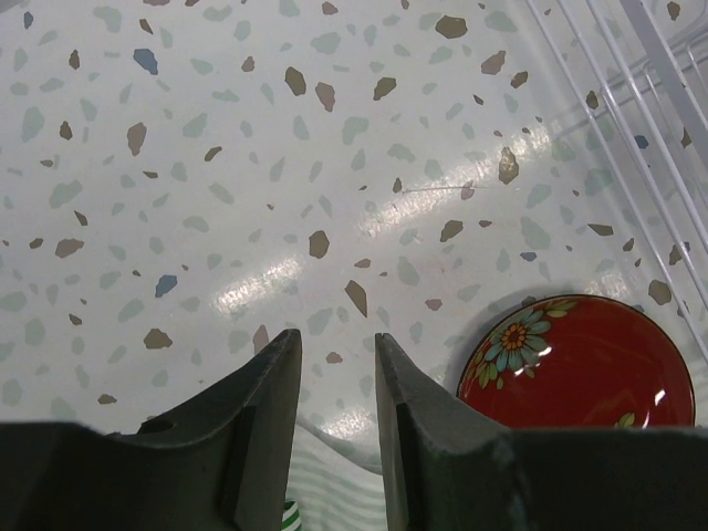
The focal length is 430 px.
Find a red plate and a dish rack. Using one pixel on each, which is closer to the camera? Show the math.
Red plate: pixel (573, 360), depth ≈ 29.3 cm
Dish rack: pixel (669, 77), depth ≈ 18.6 cm
Comparison: 18.6 < 29.3
Closer to the camera: dish rack
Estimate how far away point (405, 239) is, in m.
0.297
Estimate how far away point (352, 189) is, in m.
0.296
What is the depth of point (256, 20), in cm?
29.2
